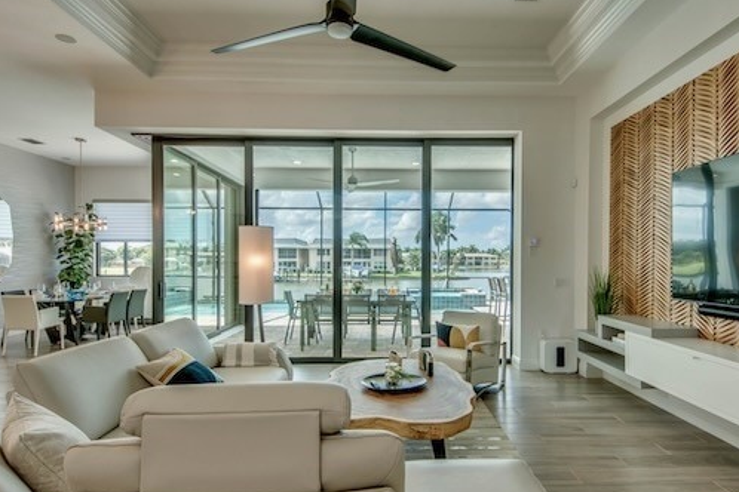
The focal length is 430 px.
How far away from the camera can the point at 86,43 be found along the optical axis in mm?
4078

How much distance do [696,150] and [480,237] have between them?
2615mm

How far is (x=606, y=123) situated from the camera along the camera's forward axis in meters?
4.72

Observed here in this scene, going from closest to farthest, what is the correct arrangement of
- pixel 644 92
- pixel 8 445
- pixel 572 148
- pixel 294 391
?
pixel 294 391
pixel 8 445
pixel 644 92
pixel 572 148

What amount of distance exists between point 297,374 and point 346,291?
1192 mm

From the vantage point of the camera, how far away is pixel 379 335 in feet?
18.4

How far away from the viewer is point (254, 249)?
3865mm

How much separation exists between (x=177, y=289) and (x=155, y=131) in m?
2.00

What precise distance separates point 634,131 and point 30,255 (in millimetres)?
9986

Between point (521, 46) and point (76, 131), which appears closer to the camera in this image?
point (521, 46)

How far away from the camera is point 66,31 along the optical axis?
3867 mm

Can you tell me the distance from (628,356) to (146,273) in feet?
27.8

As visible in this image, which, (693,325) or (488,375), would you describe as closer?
(693,325)

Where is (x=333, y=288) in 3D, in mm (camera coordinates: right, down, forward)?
(-443, 544, 5536)

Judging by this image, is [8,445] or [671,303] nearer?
[8,445]

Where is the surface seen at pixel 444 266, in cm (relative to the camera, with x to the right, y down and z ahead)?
(98, 26, 552)

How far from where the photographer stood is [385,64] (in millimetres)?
4629

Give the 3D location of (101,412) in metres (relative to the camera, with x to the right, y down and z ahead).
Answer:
(-1.37, 0.86, 2.31)

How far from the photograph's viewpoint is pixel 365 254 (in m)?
5.57

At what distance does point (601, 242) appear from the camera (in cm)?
470

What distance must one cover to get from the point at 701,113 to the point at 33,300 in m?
7.91

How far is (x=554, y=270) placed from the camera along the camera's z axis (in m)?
5.00

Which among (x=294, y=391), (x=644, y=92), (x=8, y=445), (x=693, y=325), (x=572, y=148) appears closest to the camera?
(x=294, y=391)
